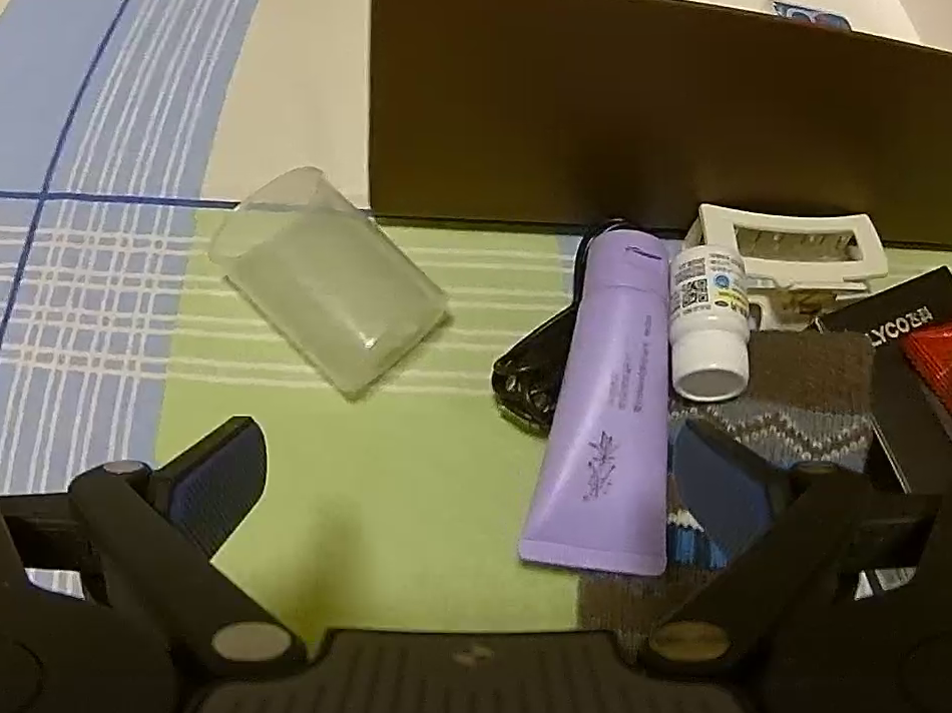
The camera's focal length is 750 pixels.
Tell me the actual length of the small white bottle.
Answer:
0.052 metres
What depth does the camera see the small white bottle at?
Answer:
0.237 metres
